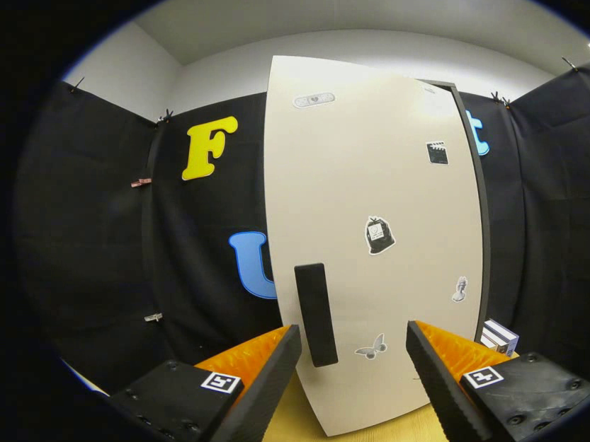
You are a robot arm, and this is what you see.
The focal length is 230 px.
The small striped box seen at (500, 336) and the surface at (516, 246): which is further from the camera?
The surface at (516, 246) is more distant.
i need the depth for the surface at (458, 159)
In centimetres, please. Roughly is fine.
It's about 28cm away.
Estimate depth: the surface at (446, 217). In centimetres, please. Roughly is fine.
The camera is 27cm from the surface at (446, 217).
Depth check: which is nearer the camera, the surface at (262, 327) or the surface at (410, 300)?
The surface at (410, 300) is the nearer one.
In this photo, does the surface at (248, 242) lie less than 30cm from the point the shot was taken from? Answer yes or no.
No
Range to the surface at (177, 134)? In centimetres, please. Roughly is fine.
About 88cm.
